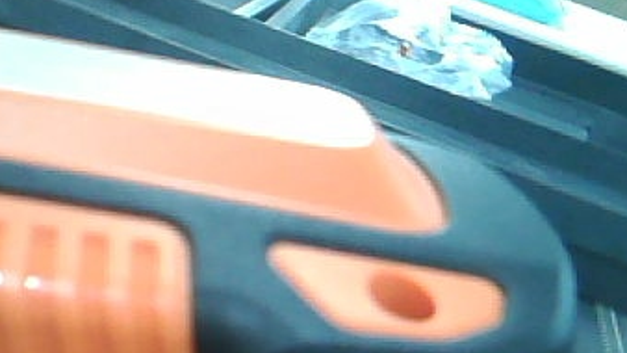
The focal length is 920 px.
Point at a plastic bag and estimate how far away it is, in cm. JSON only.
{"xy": [403, 32], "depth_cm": 145.9}
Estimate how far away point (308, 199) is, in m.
0.080
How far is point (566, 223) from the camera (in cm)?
74.0
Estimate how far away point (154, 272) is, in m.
0.071
